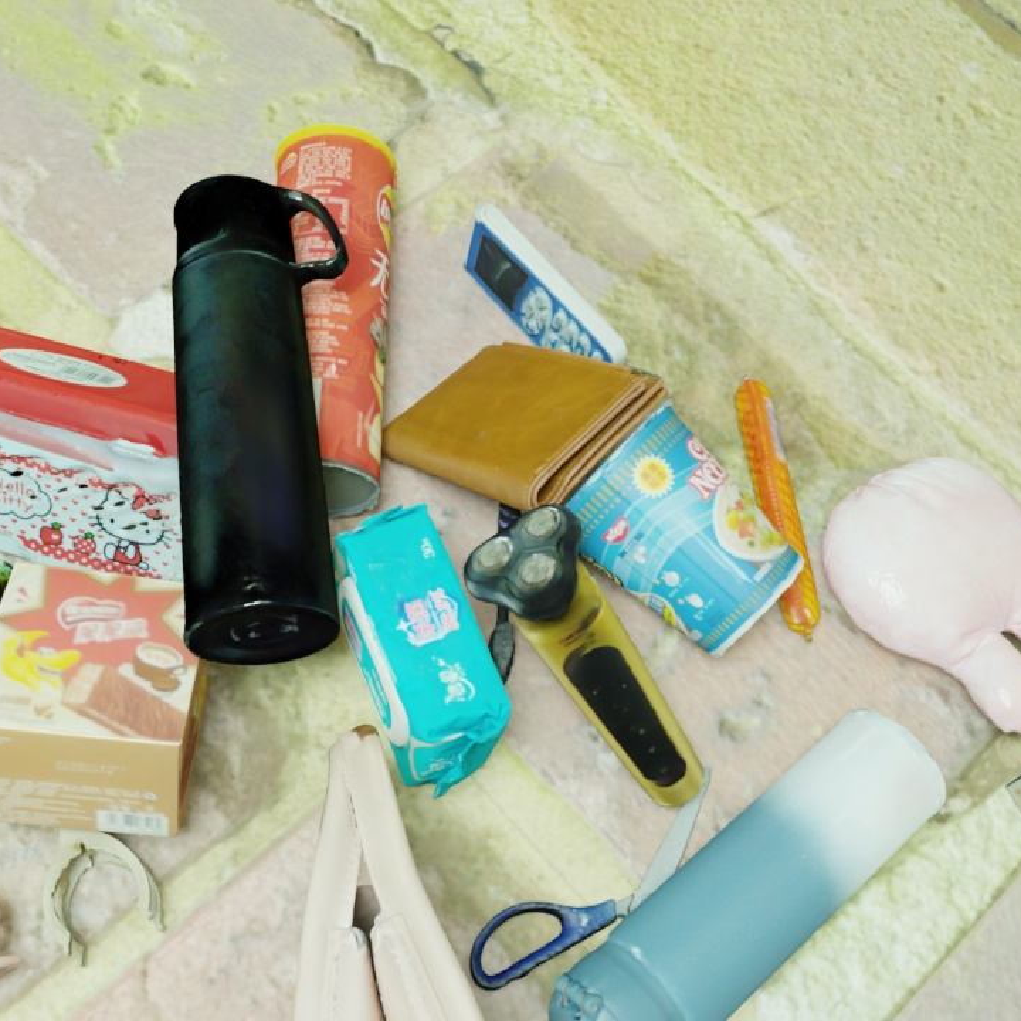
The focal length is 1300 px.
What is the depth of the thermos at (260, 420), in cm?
62.1
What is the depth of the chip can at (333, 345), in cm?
71.8
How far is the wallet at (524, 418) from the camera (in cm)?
69.3
